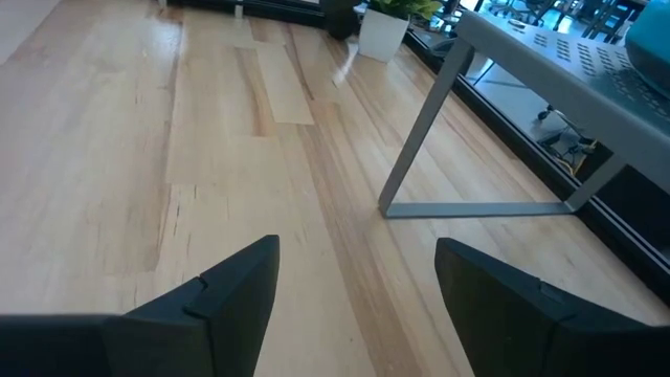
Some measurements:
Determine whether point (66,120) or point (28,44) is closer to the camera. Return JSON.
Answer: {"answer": "point (66,120)"}
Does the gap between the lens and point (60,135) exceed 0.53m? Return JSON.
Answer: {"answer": false}
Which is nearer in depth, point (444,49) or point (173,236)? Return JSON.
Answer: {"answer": "point (173,236)"}
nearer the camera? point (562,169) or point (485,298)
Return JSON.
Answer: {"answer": "point (485,298)"}
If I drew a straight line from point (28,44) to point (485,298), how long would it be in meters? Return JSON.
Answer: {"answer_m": 0.448}
